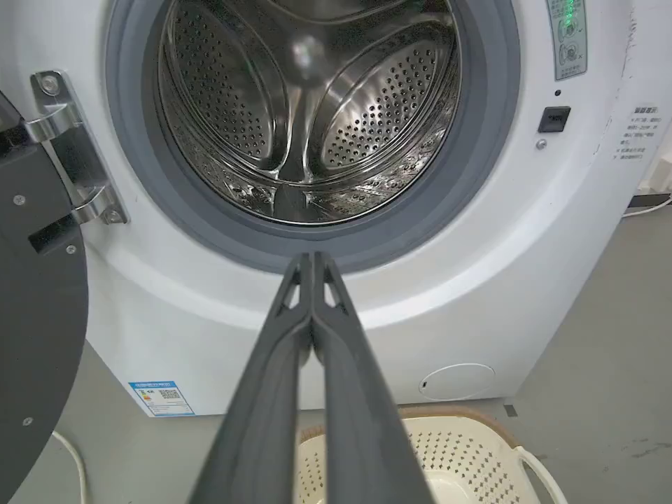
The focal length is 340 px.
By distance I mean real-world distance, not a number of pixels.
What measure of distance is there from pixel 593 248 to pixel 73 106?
0.51 m

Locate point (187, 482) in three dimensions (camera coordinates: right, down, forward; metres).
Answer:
(-0.227, 0.353, 0.510)

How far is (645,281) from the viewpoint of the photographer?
0.80 metres

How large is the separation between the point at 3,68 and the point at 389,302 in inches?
16.52

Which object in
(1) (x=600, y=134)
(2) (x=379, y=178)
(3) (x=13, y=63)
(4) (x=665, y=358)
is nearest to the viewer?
(3) (x=13, y=63)

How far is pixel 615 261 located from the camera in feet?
2.77

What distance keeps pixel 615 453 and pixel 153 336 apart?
70.0 cm

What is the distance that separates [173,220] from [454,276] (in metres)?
0.32

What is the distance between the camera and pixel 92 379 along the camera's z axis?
0.64m

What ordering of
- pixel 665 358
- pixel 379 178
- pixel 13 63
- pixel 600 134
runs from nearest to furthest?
pixel 13 63 < pixel 600 134 < pixel 379 178 < pixel 665 358

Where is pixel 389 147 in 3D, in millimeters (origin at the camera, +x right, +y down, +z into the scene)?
(59, -118, 383)

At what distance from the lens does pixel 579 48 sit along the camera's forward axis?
0.26 m

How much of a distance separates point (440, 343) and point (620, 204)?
25.1cm

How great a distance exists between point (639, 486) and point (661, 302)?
0.44m

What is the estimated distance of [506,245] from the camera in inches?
14.65

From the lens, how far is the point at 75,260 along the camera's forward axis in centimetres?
28.1

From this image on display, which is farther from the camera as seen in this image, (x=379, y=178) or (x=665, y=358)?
(x=665, y=358)

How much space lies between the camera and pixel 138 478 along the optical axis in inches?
20.24

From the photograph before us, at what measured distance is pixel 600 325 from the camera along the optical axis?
2.336ft

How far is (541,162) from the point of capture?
0.32 m

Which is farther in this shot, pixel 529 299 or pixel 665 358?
pixel 665 358

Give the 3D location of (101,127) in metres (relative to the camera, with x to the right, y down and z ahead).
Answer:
(-0.199, -0.106, 0.273)

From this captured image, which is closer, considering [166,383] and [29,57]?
[29,57]
